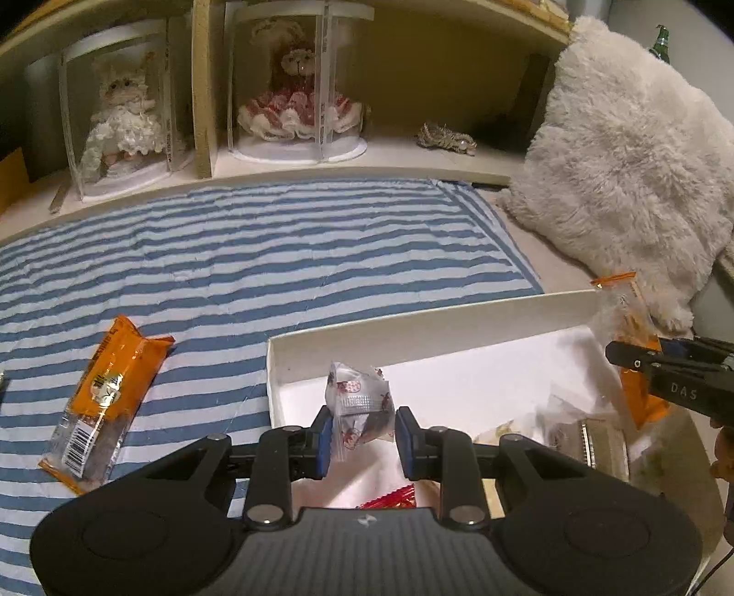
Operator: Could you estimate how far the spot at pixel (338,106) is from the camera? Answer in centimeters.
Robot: 37.5 cm.
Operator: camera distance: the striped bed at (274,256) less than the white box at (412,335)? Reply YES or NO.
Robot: NO.
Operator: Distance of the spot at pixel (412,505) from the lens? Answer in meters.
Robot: 0.168 m.
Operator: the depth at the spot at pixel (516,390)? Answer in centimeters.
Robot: 24.6 cm.
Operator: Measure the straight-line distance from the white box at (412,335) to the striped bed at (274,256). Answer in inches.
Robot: 5.5 in.
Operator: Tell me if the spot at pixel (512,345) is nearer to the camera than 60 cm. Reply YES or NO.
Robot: YES.
